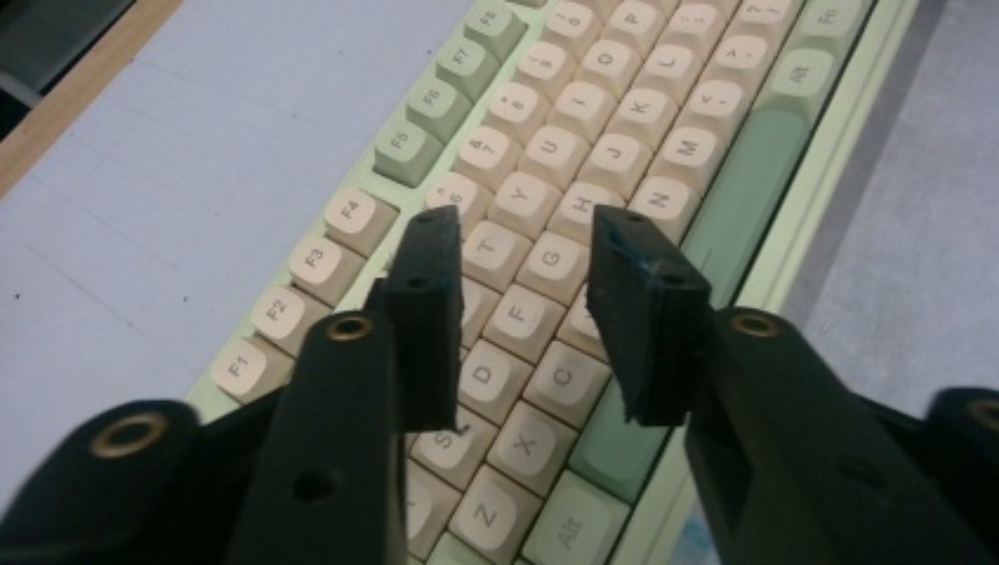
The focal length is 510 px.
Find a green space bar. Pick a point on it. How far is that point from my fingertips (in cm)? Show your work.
Where the fingertips would meet: pixel (522, 260), depth ≈ 10.8 cm
Green space bar: pixel (722, 238), depth ≈ 13.4 cm
Forward = object depth - fingertip depth = 13.4 - 10.8 = 2.6 cm
Right of the fingertips ≈ 5.4 cm
Down from the fingertips ≈ -0.7 cm
Total distance = √(forward² + right² + down²) = √(2.6² + 5.4² + (-0.7)²) = 6.0 cm
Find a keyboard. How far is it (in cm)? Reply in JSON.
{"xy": [667, 109], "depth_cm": 15.5}
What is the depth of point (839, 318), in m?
0.14
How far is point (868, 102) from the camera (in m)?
0.15
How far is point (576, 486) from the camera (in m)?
0.12
